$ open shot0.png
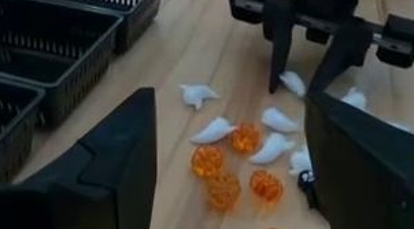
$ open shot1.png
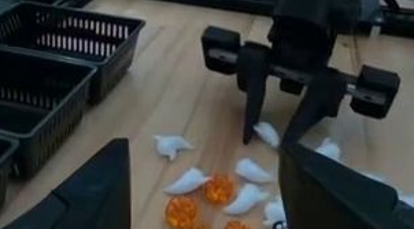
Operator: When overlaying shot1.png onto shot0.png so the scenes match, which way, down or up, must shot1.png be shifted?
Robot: Up.
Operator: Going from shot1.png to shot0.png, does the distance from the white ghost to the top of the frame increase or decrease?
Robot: Decrease.
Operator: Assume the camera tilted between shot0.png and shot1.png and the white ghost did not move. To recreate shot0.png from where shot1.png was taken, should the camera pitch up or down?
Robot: Down.
